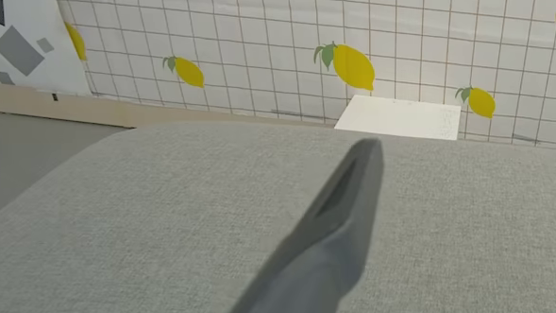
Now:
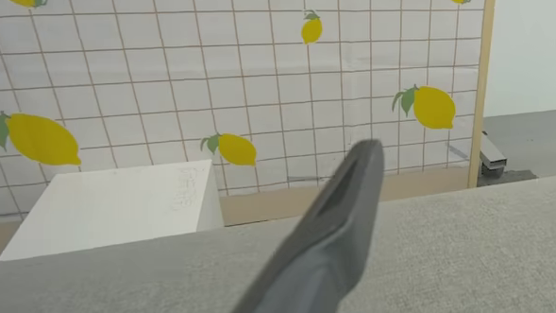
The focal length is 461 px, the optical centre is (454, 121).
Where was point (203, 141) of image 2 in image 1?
[458, 90]
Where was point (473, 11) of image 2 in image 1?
out of view
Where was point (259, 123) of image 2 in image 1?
[503, 84]
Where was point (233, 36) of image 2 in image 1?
[502, 9]
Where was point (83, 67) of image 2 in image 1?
[391, 18]
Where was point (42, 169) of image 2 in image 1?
[347, 89]
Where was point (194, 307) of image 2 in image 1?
[546, 184]
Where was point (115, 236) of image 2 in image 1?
hidden
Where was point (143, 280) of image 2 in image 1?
[505, 161]
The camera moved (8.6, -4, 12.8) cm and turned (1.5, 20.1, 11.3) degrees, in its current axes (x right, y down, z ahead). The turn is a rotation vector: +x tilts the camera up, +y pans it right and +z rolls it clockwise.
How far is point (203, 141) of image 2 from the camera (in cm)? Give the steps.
Match in image 1: (458, 90)
Lens distortion: small
Corrected for the turn = (458, 90) rotated by (-1.5, -20.1, -11.3) degrees = (286, 117)
Disparity in x = 286 - 203 = 83 px
Pixels from centre = 286 - 454 = -168 px
Depth = (focal length * move right - pixels from centre * move ahead) / disparity = (461 * 8.6 - (-168) * 12.8) / 83 = (3964.6 - (-2150.4)) / 83 = 6115 / 83 = 73.7 cm
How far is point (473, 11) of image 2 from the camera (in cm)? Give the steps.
Match in image 1: out of view, so can't triangulate
Depth ≈ 79.0 cm
